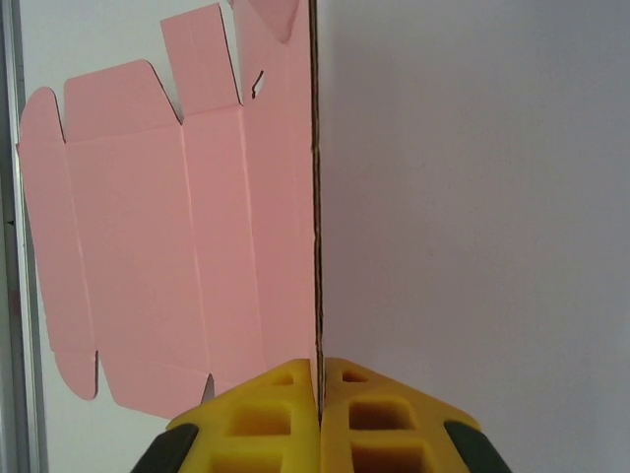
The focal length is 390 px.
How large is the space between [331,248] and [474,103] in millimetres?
109

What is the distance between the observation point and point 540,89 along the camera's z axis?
19.3 cm

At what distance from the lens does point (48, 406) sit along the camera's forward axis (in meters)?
0.270

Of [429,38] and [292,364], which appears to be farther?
[429,38]

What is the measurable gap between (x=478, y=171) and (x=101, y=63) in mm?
248

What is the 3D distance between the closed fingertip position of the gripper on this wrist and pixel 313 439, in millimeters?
34

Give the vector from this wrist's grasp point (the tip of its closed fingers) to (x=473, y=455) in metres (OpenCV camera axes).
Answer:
(0.022, -0.004, -0.038)

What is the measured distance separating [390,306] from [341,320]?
0.029 metres

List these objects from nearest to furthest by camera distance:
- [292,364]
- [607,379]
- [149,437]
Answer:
[292,364] < [607,379] < [149,437]

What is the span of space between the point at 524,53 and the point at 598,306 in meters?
0.133

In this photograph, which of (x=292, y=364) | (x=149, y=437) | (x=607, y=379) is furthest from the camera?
(x=149, y=437)

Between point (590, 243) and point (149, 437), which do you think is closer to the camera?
point (590, 243)

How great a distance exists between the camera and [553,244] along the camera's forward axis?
0.635 feet

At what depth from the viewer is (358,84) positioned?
214mm

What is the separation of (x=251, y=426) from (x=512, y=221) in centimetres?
17.4

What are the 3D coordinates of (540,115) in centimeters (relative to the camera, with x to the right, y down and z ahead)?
(11.4, -6.1, 19.4)

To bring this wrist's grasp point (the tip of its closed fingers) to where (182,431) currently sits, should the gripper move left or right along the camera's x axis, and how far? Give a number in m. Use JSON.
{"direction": "left", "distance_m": 0.023}

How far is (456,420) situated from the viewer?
0.211 ft

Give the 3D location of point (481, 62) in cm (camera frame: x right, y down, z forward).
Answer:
(8.6, -9.1, 20.0)

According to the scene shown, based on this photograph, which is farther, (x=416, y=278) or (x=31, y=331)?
(x=31, y=331)

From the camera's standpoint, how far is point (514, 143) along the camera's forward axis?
19.7 cm

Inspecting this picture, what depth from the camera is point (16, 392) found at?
0.919ft

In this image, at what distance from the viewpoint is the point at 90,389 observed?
10.22 inches

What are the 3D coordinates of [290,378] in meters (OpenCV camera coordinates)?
(-0.006, 0.031, 0.082)

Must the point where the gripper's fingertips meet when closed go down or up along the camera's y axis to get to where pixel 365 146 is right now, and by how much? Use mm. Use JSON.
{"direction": "up", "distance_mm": 85}

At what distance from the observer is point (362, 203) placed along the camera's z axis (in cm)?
21.5

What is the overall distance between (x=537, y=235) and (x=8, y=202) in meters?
0.345
